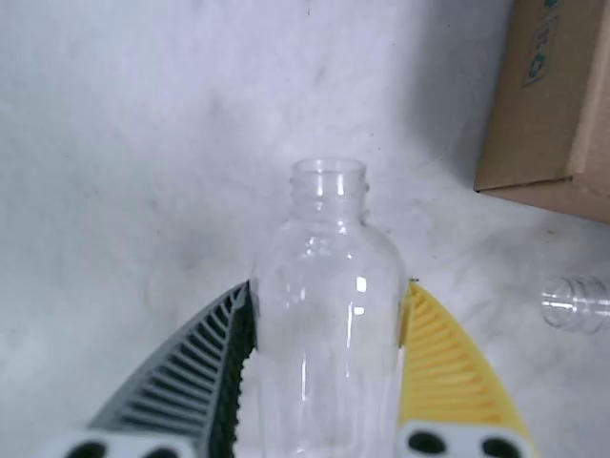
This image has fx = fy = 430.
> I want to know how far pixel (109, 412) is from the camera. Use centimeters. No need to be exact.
Roughly 8 cm from the viewpoint.
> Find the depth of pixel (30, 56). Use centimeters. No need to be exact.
It's 15 cm away.
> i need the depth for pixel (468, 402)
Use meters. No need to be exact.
0.09 m from the camera.
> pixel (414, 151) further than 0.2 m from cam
No
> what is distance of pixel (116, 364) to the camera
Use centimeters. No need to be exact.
Roughly 15 cm from the viewpoint.
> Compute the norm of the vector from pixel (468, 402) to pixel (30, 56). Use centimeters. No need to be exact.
About 17 cm, straight-line.
